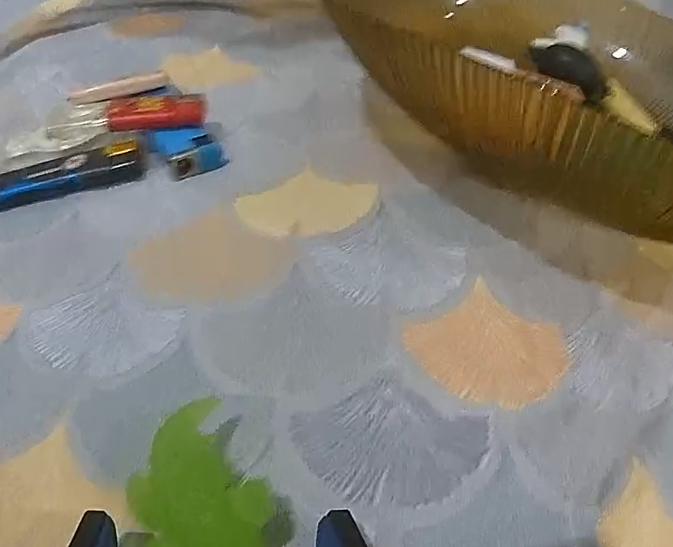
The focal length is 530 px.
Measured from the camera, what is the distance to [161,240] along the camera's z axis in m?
0.19

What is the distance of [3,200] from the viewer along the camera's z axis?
0.20 metres

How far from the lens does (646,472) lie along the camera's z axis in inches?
5.05

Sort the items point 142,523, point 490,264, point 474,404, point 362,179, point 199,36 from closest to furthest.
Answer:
1. point 142,523
2. point 474,404
3. point 490,264
4. point 362,179
5. point 199,36

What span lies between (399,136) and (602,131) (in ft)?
0.35

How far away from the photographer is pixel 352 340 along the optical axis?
0.16m

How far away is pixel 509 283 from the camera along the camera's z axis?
0.17 metres

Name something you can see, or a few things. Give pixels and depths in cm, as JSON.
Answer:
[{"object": "green toy", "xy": [198, 503], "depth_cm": 11.8}]

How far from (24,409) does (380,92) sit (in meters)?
0.22

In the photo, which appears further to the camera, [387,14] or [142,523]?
[387,14]

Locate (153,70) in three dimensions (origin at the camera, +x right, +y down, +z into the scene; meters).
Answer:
(-0.099, -0.125, 0.284)

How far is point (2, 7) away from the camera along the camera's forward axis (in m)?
0.40

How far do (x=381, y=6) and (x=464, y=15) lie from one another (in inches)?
2.57

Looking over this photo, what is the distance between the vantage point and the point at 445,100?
0.18 metres

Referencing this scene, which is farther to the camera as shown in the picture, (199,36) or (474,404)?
(199,36)

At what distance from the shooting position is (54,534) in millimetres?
109

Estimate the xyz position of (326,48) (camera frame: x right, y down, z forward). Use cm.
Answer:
(0.0, -13.8, 30.3)

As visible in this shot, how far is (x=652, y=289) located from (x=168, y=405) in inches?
7.05
